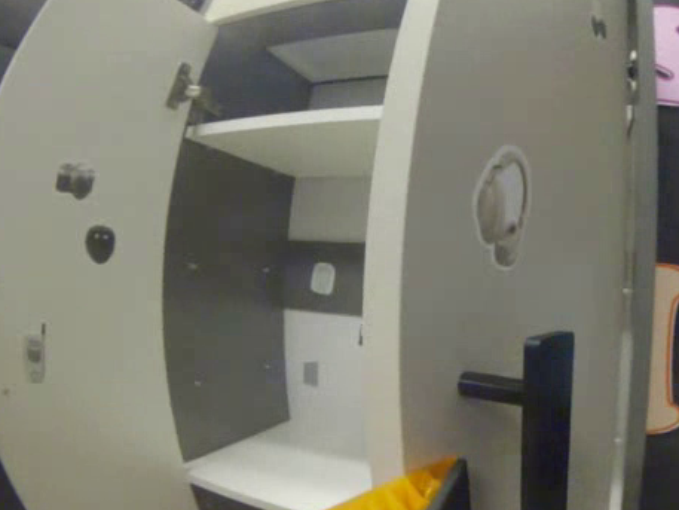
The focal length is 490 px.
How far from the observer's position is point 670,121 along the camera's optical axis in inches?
23.20

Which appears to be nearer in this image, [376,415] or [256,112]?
[376,415]

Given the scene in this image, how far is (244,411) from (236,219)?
1.004 ft

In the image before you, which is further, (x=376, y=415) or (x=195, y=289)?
(x=195, y=289)

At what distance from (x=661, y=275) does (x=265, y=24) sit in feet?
2.301

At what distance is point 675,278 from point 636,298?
409mm

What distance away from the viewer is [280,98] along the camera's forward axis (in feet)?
2.363

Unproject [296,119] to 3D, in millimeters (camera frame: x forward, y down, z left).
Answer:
(490, -155, 55)

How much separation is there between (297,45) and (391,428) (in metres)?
0.619

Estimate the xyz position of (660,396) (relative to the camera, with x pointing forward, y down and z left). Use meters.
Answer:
(0.574, 0.257, -0.469)

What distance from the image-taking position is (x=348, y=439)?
2.383ft

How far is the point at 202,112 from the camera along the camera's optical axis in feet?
1.877

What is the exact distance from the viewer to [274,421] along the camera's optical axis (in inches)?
29.35

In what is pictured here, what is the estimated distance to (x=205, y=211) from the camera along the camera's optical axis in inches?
24.32

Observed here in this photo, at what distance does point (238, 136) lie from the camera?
21.72 inches

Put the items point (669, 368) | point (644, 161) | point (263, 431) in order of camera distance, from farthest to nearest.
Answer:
point (263, 431), point (669, 368), point (644, 161)

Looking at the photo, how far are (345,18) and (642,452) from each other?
1.952 feet

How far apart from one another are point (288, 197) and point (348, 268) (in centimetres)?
16.8

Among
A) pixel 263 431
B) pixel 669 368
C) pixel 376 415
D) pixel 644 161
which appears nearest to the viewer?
pixel 376 415

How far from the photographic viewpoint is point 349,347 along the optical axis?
0.741 m

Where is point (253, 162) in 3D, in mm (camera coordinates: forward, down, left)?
(696, -147, 137)

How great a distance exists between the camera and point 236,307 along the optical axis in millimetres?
685

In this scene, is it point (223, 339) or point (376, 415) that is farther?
point (223, 339)
